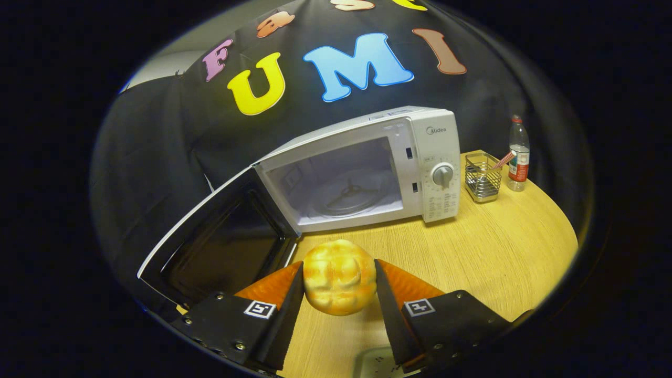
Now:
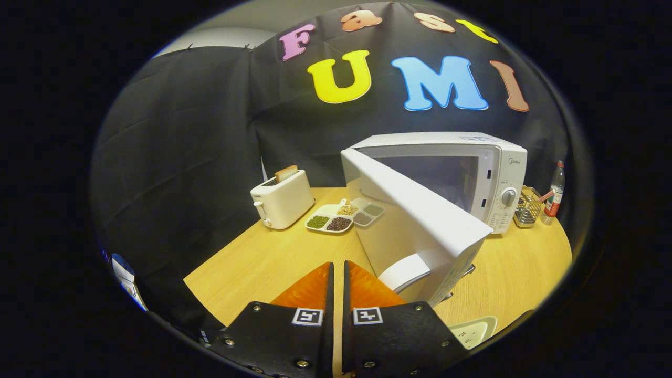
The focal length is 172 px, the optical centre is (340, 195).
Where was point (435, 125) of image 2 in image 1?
[358, 110]
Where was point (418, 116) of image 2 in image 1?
[339, 106]
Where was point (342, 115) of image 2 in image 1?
[267, 124]
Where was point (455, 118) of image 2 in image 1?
[379, 98]
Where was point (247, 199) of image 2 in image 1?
hidden
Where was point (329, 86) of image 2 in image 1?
[248, 98]
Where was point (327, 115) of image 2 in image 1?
[254, 127]
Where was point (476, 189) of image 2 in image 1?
[398, 173]
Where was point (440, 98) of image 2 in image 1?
[358, 81]
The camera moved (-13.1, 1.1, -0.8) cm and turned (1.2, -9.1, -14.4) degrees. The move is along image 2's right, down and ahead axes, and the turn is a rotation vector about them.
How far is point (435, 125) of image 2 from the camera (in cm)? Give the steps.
In image 1: (358, 110)
Lens distortion: too large to triangulate
Depth: about 54.5 cm
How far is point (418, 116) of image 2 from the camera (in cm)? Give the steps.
In image 1: (339, 106)
Lens distortion: too large to triangulate
Depth: about 56.0 cm
